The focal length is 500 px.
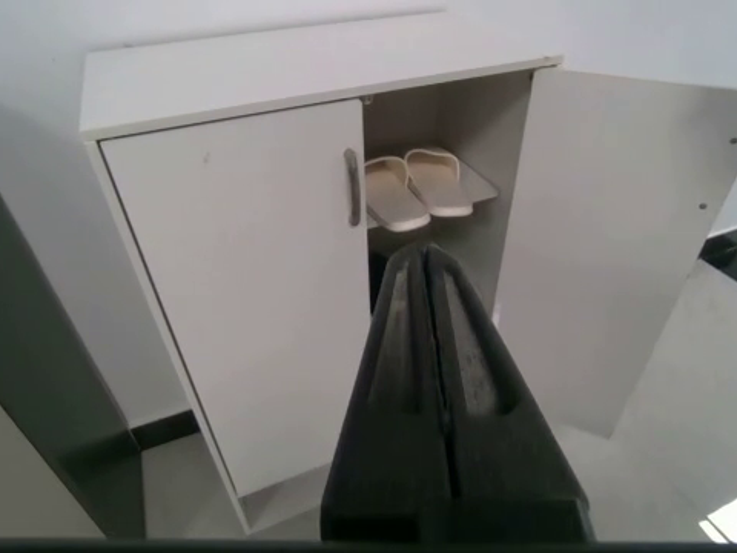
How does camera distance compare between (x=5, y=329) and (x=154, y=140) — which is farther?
(x=5, y=329)

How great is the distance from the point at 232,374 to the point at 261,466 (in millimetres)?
226

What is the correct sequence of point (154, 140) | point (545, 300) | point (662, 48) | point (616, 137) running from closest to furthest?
1. point (154, 140)
2. point (616, 137)
3. point (545, 300)
4. point (662, 48)

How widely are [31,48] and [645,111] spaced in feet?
2.300

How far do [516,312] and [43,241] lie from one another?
2.303 feet

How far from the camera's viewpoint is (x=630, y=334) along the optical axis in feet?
2.357

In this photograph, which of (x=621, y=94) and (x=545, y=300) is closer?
(x=621, y=94)

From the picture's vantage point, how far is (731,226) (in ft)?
4.878

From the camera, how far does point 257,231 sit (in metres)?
0.530

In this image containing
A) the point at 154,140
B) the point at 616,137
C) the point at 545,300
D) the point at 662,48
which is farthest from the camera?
the point at 662,48

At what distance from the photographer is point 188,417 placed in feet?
3.402

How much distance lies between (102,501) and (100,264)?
0.349 m

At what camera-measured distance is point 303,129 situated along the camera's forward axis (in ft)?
1.594

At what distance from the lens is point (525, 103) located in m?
0.602

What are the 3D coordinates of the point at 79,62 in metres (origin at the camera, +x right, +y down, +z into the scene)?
(-0.352, -0.260, 0.627)

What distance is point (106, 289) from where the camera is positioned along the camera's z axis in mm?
811

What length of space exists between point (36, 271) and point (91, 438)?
0.855 ft

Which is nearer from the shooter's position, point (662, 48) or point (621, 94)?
point (621, 94)

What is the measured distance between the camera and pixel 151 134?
0.433 m

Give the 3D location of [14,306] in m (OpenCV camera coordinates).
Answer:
(-0.433, 0.037, 0.628)

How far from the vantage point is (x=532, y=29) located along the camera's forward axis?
832 millimetres

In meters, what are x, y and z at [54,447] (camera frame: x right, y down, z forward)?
(-0.390, 0.213, 0.633)

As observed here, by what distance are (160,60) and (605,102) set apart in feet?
1.617
